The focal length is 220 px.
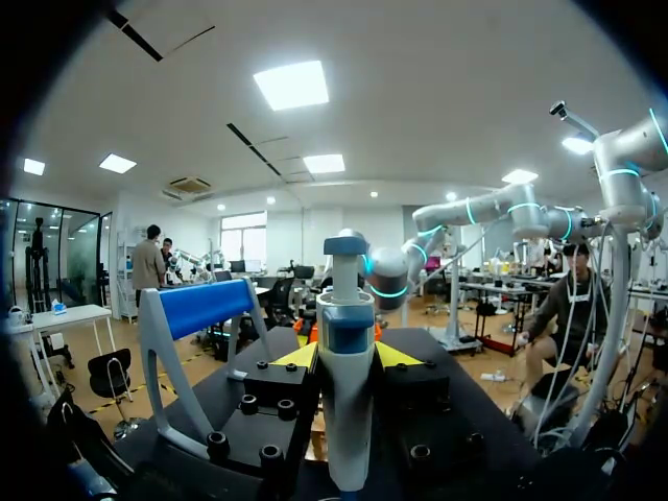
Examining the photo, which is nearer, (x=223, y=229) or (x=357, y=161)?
(x=357, y=161)

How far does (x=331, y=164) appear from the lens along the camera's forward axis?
3254 millimetres

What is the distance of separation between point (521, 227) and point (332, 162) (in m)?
3.123

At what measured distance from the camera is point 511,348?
1.787m

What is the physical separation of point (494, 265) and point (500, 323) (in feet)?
4.256

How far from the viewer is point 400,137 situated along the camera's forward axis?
8.262ft

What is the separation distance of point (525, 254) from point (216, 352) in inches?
262.42

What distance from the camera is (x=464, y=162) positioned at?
9.976ft

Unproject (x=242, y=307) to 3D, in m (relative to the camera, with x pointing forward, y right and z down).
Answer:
(0.421, -0.212, 0.096)

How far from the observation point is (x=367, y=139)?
259.8cm

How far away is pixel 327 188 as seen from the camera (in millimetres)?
4313

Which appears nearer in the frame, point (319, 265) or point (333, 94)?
point (333, 94)

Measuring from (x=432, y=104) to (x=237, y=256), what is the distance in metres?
5.734

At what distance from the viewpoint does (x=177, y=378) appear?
0.189 meters

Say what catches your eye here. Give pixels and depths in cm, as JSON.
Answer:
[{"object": "pipette", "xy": [344, 396], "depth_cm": 9.6}]

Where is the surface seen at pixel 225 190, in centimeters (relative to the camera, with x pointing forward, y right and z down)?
(403.6, -250.1, -149.4)

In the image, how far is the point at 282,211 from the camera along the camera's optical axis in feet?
18.501

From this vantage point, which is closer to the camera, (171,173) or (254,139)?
(254,139)
